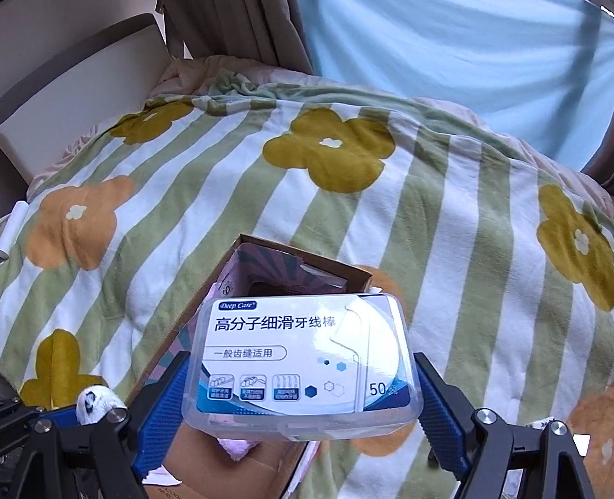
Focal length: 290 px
Question: The point at [300, 63] — depth? Use cm. Number only.
Answer: 78.4

Question: what is distance of the point at [384, 137] to the camera
Use cm. Number only.
Answer: 55.2

Question: How far from the camera would you say the point at [343, 478] is? Use cm. Number only.
Answer: 24.3

Question: the depth at the point at [372, 430]? Use cm. Number only.
Answer: 7.8

